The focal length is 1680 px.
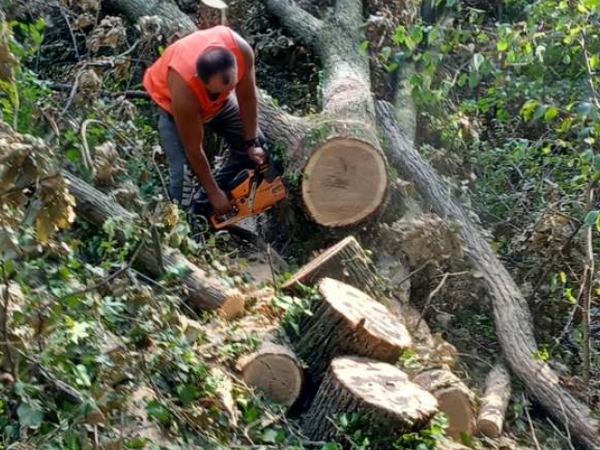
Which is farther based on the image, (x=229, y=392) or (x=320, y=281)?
(x=320, y=281)

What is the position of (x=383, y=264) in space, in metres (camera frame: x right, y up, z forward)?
(0.56, -0.27, 11.25)

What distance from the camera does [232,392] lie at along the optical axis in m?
7.97

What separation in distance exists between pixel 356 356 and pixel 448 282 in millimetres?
2919

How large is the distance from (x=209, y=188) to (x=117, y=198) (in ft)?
3.45

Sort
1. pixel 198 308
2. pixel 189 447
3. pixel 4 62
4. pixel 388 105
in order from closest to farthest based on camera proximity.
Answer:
pixel 4 62 → pixel 189 447 → pixel 198 308 → pixel 388 105

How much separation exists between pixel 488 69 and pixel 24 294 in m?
6.74

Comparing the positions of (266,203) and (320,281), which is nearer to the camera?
(320,281)

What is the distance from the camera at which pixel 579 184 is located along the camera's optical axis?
1298 centimetres

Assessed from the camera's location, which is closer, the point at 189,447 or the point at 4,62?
the point at 4,62

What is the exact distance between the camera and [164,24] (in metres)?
13.6

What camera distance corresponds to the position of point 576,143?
47.9 ft

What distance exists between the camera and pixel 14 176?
17.3 feet

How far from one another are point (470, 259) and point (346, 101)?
1.62 m

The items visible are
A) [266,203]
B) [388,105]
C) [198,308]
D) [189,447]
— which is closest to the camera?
[189,447]

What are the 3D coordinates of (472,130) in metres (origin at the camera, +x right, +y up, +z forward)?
(1.49, 0.82, 14.52)

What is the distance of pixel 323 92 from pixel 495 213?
195 centimetres

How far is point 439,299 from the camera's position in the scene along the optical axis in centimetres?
1133

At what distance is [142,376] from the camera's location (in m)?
6.88

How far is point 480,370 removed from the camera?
10474 mm

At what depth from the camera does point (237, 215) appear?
11.0m

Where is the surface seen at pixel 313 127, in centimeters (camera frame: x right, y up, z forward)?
(9, 66, 1134)

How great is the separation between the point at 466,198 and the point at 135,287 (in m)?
5.98
